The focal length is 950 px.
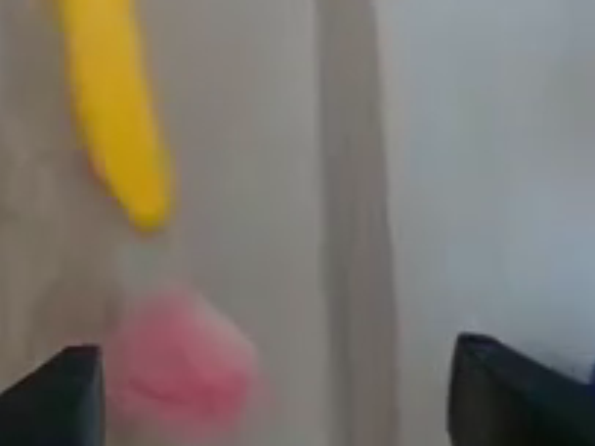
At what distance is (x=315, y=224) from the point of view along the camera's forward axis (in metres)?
0.20

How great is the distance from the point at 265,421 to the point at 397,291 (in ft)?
0.13

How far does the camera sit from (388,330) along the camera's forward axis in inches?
7.92

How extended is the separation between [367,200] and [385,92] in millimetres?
24

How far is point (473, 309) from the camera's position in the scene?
0.21 metres

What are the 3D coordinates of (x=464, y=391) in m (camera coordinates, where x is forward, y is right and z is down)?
(0.104, 0.017, 0.018)

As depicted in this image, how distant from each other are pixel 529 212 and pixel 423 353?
4.2cm

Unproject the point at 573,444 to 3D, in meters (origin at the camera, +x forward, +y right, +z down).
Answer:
(0.081, 0.022, 0.018)

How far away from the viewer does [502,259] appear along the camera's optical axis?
0.21 m

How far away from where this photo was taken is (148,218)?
0.18 metres

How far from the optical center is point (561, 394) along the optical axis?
9.2cm

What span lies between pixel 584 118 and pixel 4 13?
0.438 ft

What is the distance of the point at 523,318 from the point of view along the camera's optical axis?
21.6 cm

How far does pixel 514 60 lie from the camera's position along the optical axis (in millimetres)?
222

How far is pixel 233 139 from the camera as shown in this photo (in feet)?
0.63

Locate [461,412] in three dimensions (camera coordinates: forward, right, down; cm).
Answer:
(10.5, 1.7, 2.0)

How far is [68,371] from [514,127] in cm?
14.8

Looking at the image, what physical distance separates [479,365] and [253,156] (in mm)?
99
